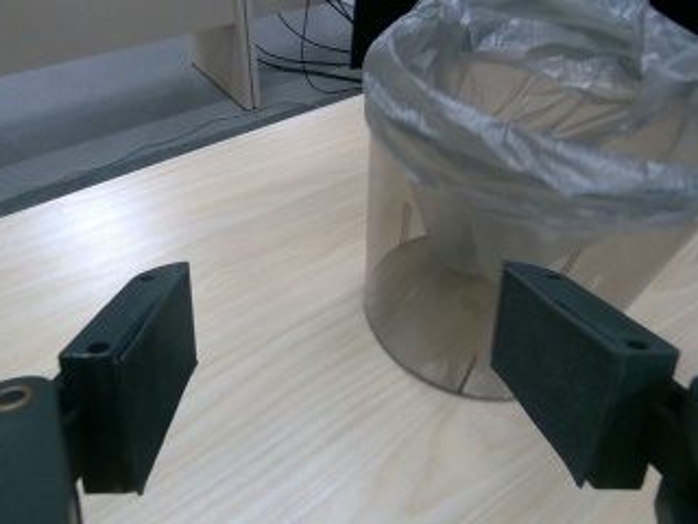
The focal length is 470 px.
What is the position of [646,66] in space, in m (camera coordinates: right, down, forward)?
(0.142, -0.094, 0.238)

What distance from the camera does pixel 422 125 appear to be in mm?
178

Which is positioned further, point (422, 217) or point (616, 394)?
point (422, 217)

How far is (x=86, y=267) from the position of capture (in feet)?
1.089

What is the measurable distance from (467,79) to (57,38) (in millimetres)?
1422

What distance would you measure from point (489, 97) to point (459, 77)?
0.021 meters

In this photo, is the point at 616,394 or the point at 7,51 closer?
the point at 616,394

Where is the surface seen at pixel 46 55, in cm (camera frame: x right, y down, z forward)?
(-85.4, -58.5, 125.5)

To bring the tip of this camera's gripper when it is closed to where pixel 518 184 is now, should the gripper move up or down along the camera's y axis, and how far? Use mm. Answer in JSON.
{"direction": "up", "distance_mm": 33}

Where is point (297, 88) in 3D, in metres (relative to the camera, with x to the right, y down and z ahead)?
(-0.209, -0.699, 1.889)

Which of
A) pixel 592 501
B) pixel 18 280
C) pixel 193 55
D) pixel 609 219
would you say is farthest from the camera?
pixel 193 55

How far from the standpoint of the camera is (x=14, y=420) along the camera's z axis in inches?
2.23

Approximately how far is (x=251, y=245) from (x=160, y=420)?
0.283 m

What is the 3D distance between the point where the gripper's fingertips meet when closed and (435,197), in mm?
89

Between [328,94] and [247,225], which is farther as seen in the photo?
[328,94]

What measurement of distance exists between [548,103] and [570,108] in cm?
1.1

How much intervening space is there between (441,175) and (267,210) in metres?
0.233

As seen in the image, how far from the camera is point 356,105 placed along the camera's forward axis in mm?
522

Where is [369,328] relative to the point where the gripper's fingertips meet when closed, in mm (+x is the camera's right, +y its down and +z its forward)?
(12, 37, 197)

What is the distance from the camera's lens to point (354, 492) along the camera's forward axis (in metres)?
0.239

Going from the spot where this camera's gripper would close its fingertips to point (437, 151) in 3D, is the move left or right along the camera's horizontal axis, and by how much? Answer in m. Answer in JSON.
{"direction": "right", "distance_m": 0.031}

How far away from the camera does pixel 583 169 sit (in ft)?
0.536

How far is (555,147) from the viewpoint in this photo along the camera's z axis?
0.546 feet

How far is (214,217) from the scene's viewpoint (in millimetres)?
379

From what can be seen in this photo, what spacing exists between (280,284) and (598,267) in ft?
0.670

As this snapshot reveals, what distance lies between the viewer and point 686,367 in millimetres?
305

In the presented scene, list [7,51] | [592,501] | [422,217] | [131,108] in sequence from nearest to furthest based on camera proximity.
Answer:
[422,217] < [592,501] < [7,51] < [131,108]
